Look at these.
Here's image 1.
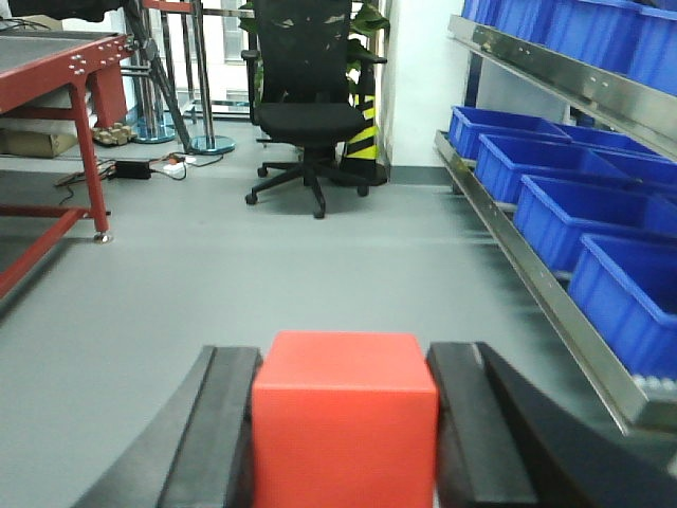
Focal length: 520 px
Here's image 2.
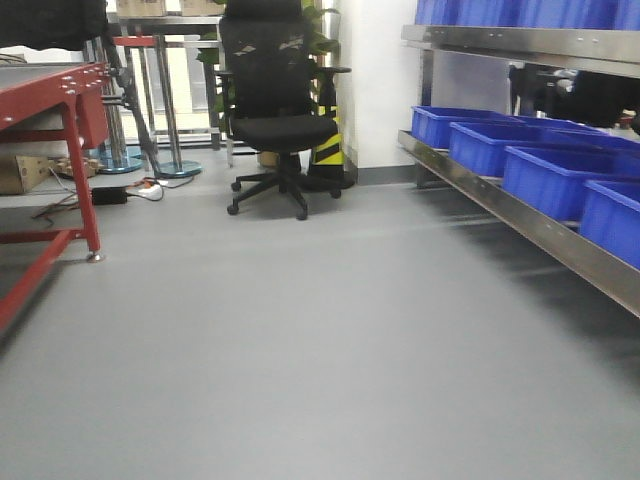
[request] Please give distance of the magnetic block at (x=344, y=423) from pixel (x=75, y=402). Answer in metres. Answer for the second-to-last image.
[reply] 1.57
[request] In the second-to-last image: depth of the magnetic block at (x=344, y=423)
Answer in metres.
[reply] 0.09
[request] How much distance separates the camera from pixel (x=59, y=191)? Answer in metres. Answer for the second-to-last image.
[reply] 2.69
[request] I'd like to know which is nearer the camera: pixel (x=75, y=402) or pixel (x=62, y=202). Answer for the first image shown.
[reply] pixel (x=75, y=402)
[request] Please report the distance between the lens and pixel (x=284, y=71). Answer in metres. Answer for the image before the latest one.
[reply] 2.77
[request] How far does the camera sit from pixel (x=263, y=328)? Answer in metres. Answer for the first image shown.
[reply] 1.73
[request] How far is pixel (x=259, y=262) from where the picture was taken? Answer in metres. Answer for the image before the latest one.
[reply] 2.11
